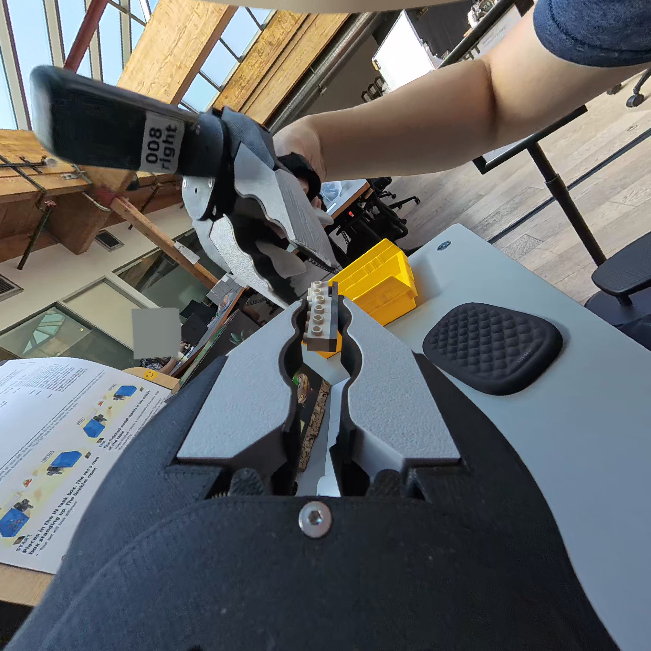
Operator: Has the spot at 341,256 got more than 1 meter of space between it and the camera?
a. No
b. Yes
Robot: b
